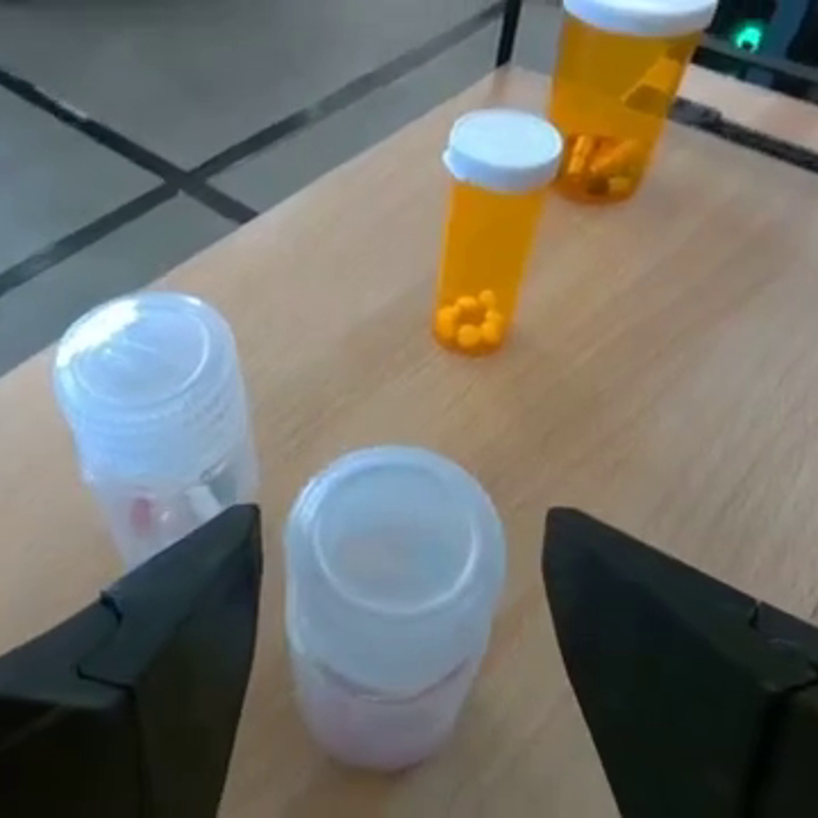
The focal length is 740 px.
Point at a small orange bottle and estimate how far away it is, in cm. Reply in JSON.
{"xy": [505, 146], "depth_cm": 17.1}
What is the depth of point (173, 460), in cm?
12.8
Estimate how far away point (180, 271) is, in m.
0.234
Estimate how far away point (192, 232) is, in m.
1.715
